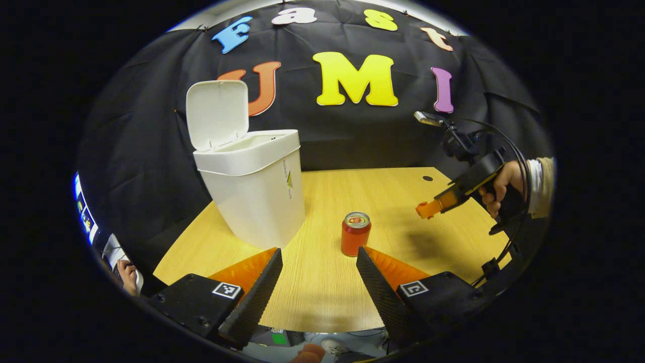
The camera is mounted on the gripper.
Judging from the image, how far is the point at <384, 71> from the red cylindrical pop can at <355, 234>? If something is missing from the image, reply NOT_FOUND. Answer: 0.70 metres.
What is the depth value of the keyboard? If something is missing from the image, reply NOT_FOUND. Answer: NOT_FOUND
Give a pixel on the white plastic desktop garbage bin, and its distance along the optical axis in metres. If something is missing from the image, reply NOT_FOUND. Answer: <257, 201>, 0.28 metres
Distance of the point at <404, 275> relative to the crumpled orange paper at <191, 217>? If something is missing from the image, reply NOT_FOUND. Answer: NOT_FOUND
